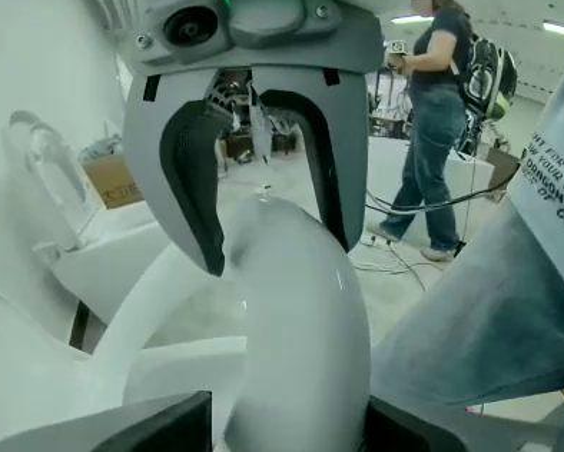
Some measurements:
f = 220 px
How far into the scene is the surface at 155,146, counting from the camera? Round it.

9cm

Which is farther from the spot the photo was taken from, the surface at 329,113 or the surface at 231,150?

the surface at 231,150

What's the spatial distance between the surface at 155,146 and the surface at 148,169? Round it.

1cm

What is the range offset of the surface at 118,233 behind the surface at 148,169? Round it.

60cm

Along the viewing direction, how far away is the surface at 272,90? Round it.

9cm

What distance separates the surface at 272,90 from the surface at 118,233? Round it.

85cm

